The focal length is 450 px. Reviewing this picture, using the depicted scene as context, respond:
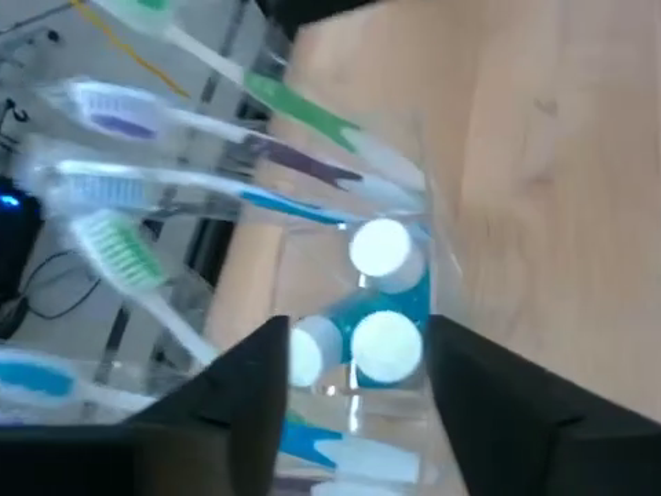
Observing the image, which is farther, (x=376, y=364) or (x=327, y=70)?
(x=327, y=70)

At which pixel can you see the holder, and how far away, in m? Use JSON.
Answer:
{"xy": [386, 295], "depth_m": 0.166}

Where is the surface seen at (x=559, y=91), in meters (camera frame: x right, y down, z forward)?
(0.132, -0.090, 0.262)

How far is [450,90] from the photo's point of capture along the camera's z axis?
0.296m

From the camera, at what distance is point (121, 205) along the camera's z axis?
0.484 feet

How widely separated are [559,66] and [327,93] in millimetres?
158

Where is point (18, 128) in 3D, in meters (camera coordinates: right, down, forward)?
(-1.844, -0.704, 2.547)

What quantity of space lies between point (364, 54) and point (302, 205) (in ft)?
0.651

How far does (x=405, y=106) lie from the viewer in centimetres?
30.7

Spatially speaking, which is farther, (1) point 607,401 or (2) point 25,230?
(2) point 25,230

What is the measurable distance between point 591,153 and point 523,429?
0.719 feet

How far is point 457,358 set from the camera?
8.7 centimetres

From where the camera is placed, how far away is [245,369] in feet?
0.246

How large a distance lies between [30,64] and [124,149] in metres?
3.542

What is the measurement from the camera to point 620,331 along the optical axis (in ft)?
0.660

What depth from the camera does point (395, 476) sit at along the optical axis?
0.162 metres

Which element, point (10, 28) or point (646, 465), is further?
point (10, 28)

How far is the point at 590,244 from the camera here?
0.221 m
